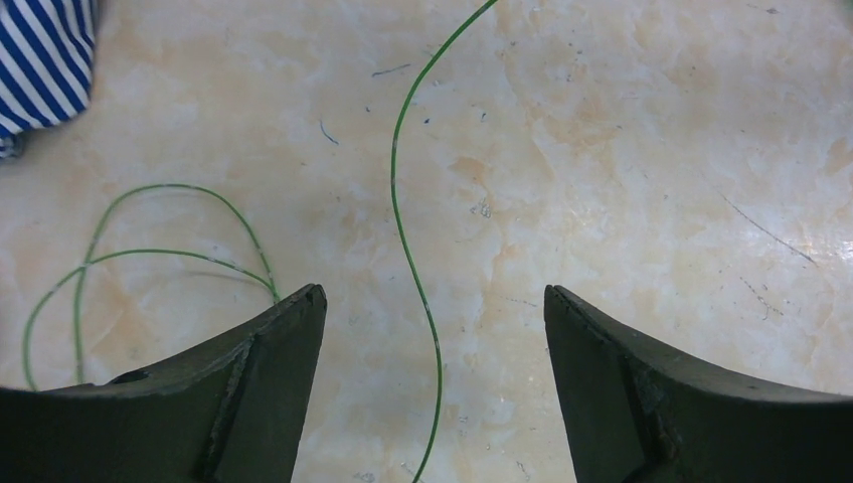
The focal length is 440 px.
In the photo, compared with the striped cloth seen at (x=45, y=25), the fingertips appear lower.
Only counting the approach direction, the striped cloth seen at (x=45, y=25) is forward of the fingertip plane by 14.3 cm.
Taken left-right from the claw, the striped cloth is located 19.7 cm left.
